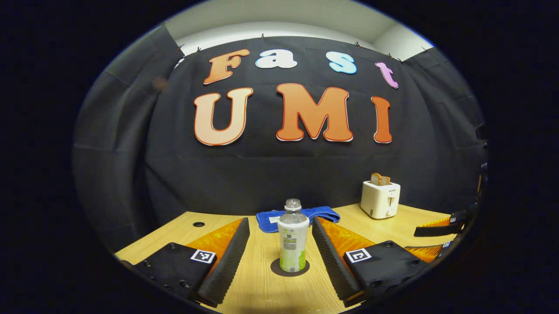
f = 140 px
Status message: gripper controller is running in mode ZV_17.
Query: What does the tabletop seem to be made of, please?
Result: The tabletop seems to be made of light-coloured wood.
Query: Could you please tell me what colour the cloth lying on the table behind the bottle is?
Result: Bright blue.
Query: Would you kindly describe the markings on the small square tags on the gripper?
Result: The tags have black-and-white square patterns that look like printed fiducial markers.
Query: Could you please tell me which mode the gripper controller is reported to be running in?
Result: The gripper controller is reported to be running in mode ZV_17.
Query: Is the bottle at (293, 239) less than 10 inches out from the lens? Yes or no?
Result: yes
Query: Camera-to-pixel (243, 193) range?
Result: ~21.6 inches
